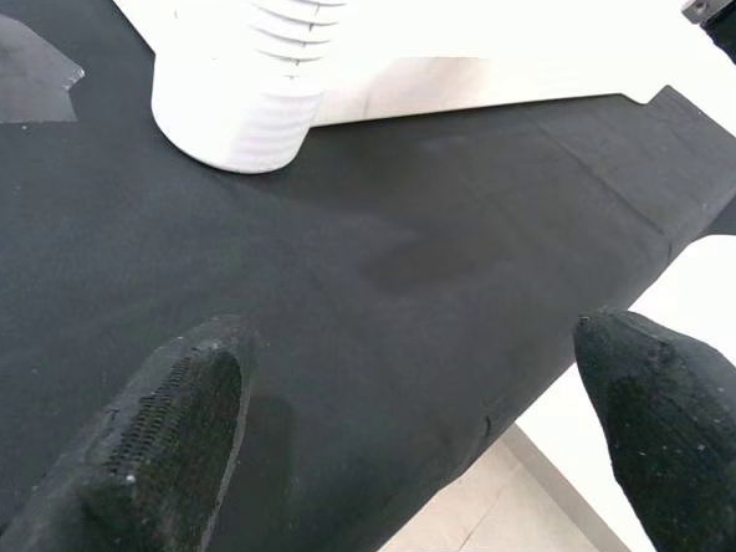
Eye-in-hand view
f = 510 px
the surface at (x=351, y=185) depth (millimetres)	261
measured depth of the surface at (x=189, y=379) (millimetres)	73
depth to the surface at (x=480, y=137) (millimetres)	366
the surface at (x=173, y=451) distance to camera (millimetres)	66
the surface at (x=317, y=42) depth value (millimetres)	174
